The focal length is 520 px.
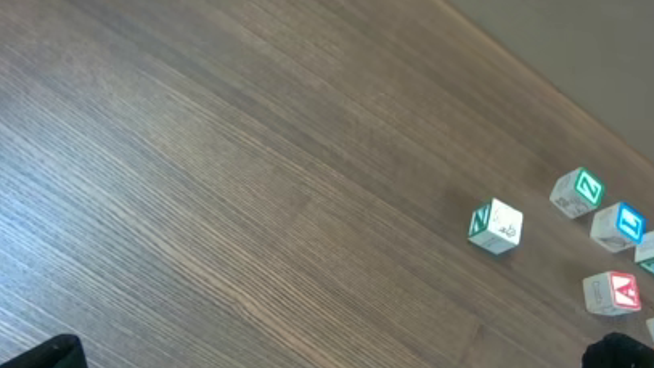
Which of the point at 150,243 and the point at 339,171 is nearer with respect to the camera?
the point at 150,243

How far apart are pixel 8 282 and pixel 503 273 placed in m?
0.351

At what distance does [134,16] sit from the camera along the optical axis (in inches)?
15.93

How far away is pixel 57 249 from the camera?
322 millimetres

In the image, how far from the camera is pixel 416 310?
1.269 ft

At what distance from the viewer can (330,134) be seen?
423 millimetres

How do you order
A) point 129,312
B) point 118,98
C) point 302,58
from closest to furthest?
point 129,312, point 118,98, point 302,58

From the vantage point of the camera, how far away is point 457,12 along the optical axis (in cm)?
53.6

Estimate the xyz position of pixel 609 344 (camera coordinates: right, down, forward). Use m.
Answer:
(0.050, 0.028, 0.090)

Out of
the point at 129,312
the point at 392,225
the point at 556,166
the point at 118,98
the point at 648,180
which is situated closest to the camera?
the point at 129,312

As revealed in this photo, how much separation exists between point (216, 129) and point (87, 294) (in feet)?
0.471

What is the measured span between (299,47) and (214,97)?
93 mm

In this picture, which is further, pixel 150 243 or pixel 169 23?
pixel 169 23

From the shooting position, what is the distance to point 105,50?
1.265 ft

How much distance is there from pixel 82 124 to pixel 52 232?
78 mm

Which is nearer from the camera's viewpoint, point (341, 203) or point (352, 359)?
point (352, 359)

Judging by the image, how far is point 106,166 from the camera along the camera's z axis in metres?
0.353

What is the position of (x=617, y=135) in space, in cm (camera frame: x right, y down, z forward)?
(31.4, -5.2, 54.8)

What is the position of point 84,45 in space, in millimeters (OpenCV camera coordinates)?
(-176, -100, 382)

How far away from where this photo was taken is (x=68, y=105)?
1.182 feet

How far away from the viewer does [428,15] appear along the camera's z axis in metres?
0.519

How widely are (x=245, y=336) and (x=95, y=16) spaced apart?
26.0cm

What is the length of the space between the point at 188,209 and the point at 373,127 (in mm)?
169
